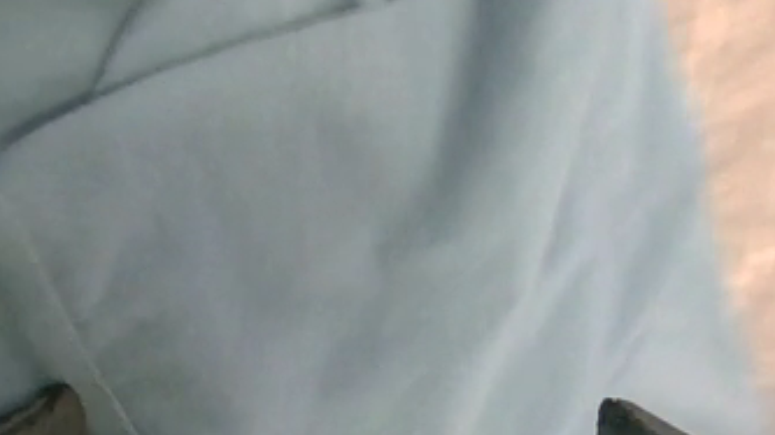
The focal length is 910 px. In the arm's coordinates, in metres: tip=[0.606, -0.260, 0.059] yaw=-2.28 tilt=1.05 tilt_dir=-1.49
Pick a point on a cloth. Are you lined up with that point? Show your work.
Cloth: at (212, 84)
Where the gripper would land if lowered vertically: (216, 380)
Offset right in the image ≈ -0.002 m
Offset up in the image ≈ 0.053 m
Image right, in the arm's axes = (cos(yaw), sin(yaw)) = (cos(-2.28), sin(-2.28)) = (-0.651, -0.759)
Image up, in the arm's axes = (-sin(yaw), cos(yaw)) = (0.759, -0.651)
Move = offset right × image right + offset up × image up = -0.002 × (-0.651, -0.759) + 0.053 × (0.759, -0.651) = (0.042, -0.033) m
Target = tip + move = (0.606, -0.260) + (0.042, -0.033) = (0.648, -0.293) m
Length of the move = √(0.042² + (-0.033)²) = 0.053 m
Lined up (within 0.02 m)? 0.053 ≥ 0.02, so no
